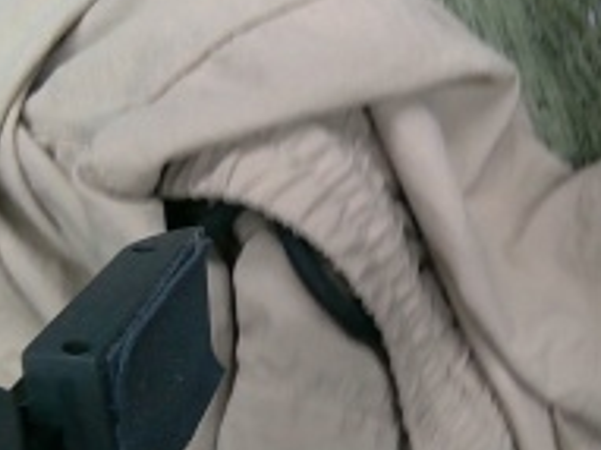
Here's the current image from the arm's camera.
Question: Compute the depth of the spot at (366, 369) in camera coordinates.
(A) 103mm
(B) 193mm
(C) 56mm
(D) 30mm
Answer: B

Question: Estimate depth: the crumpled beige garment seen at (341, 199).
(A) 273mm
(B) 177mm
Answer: B

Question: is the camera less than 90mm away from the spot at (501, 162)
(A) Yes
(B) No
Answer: B

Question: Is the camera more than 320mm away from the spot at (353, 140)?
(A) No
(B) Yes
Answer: A

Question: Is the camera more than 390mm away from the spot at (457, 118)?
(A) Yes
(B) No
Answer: B

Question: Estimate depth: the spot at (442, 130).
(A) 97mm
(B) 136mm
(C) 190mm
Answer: C

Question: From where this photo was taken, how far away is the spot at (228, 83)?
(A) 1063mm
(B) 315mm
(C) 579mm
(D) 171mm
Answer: D

